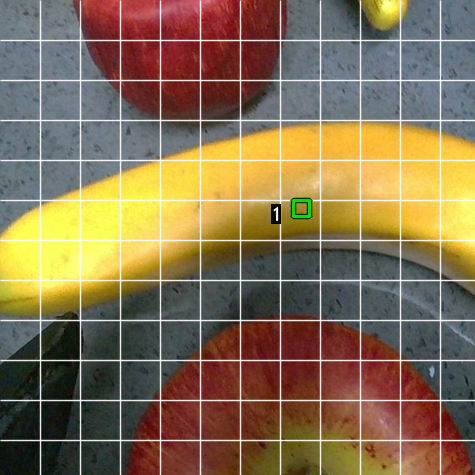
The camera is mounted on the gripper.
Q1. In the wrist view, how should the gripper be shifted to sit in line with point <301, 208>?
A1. Right 1.1 centimetres, then up 0.7 centimetres

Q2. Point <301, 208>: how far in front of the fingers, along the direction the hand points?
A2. Approximately 3.7 centimetres

